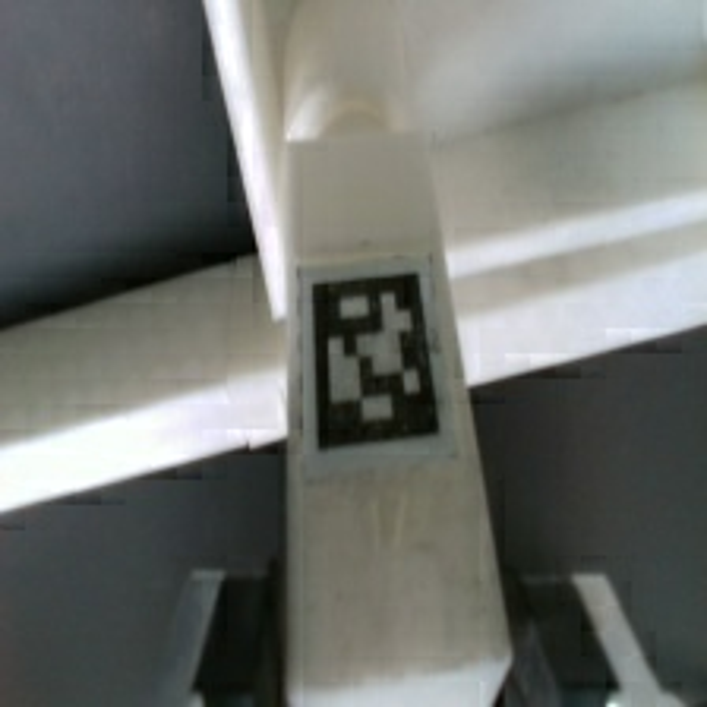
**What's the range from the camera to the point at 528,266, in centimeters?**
Depth: 15 cm.

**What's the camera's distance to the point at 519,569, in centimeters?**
It's roughly 31 cm from the lens.

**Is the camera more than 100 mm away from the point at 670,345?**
yep

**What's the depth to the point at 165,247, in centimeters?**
17 cm, roughly.

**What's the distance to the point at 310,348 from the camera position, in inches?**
Approximately 3 in.

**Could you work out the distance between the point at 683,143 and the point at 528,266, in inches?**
roughly 2 in

